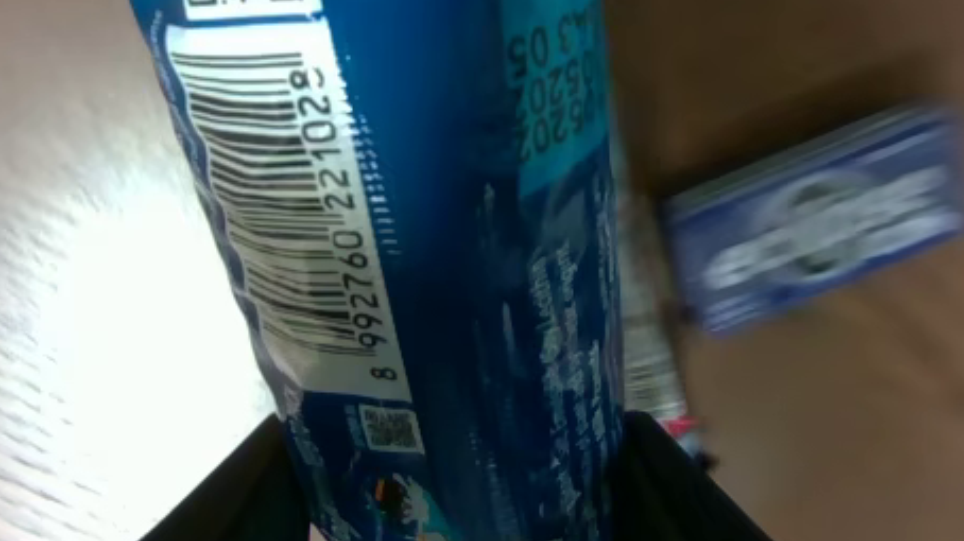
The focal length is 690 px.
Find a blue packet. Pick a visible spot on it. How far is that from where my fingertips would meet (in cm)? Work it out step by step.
Where the fingertips would meet: at (447, 448), depth ≈ 9.5 cm
Blue packet: at (846, 202), depth ≈ 18.0 cm
Ahead = object depth − fingertip depth = 18.0 − 9.5 = 8.5 cm
Right of the fingertips ≈ 10.4 cm
Down from the fingertips ≈ -3.4 cm
Distance = √(ahead² + right² + down²) = √(8.5² + 10.4² + (-3.4)²) = 13.9 cm
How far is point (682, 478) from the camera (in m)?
0.073
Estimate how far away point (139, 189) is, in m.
0.181
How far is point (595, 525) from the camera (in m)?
0.078
